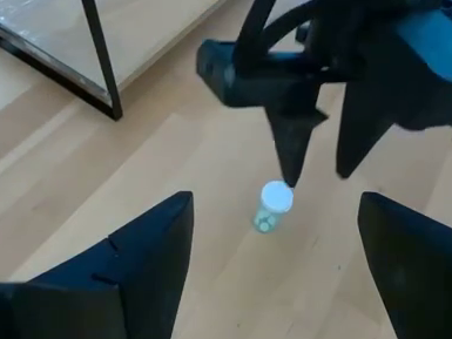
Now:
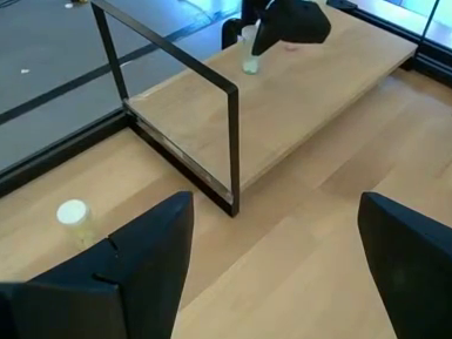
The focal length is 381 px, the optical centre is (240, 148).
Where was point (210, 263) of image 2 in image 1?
[96, 168]
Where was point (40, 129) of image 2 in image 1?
out of view
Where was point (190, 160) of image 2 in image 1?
[59, 63]
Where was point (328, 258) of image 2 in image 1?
[216, 148]
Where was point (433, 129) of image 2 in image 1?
hidden
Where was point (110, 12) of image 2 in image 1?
out of view
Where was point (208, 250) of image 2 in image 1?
[92, 156]
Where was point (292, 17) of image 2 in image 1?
out of view
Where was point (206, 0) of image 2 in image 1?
out of view
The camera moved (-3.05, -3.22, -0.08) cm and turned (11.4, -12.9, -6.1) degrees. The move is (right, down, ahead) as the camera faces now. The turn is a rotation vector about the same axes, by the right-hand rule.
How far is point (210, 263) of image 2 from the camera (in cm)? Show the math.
Same point in image 1: (96, 168)
Lens distortion: small
With the camera's turn undone = (96, 168) rotated by (-11.4, 12.9, 6.1) degrees = (180, 232)
Parallax in y = 232 - 263 = -31 px
Pixels from centre = 232 - 148 = 84 px
Depth = (focal length * move down - pixels from centre * move ahead) / parallax = (381 * (-3.22) - 84 * (-0.08)) / (-31) = (-1226.82 - (-6.72)) / (-31) = -1220.1 / (-31) = 39.4 cm
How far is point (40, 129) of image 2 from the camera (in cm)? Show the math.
Same point in image 1: out of view, so can't triangulate
Depth ≈ 168.3 cm
